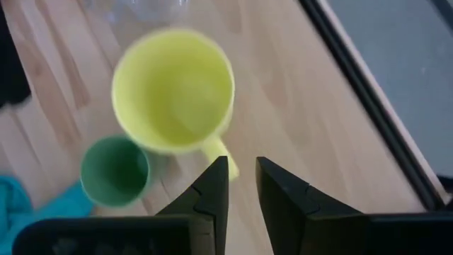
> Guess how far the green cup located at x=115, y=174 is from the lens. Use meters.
Roughly 0.336 m.
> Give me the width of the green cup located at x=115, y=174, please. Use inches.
About 3.4 in across.
